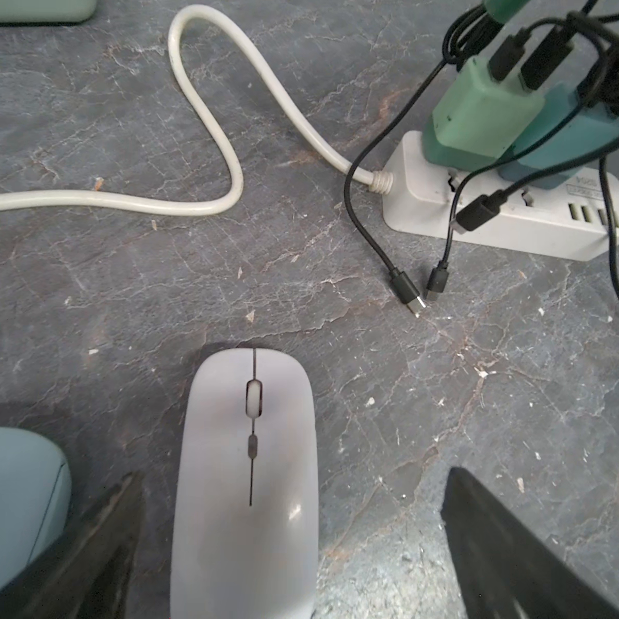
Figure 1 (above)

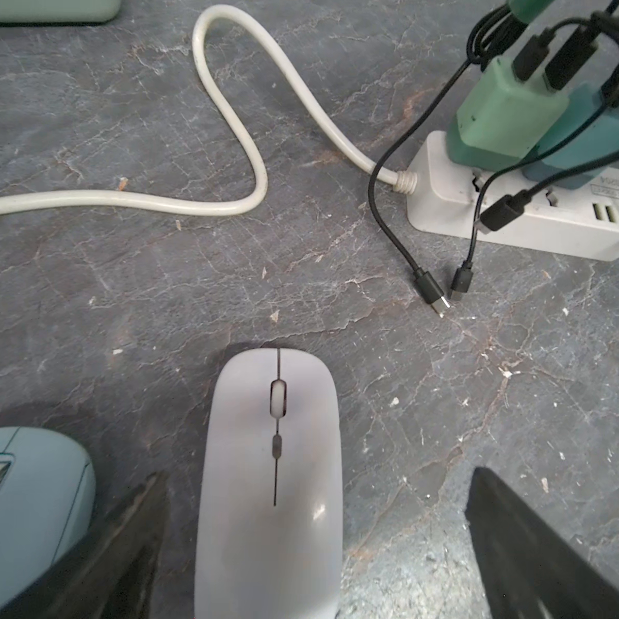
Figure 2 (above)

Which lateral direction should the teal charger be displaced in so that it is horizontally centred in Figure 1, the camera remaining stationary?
Left
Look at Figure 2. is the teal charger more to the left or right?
Right
